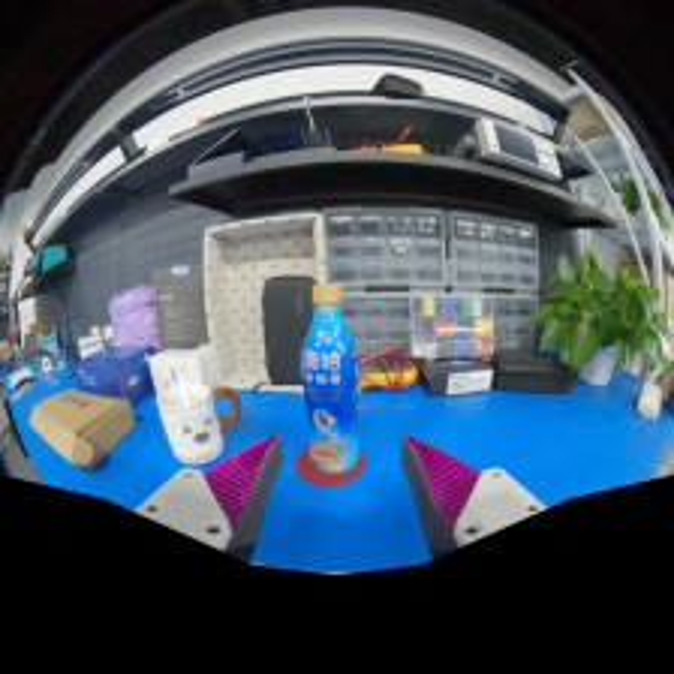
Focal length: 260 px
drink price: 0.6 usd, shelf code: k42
Operator: Given the blue table seen at (513, 437) and the blue bottle seen at (332, 377), return the one farther from the camera.
Robot: the blue table
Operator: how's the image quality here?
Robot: well lit but a bit blurry, with fisheye distortion
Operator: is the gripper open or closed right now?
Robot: the gripper is open, with its two fingers spread apart.
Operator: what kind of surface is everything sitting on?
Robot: it's all on a bright blue tabletop.
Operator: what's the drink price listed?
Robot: 0.6 usd
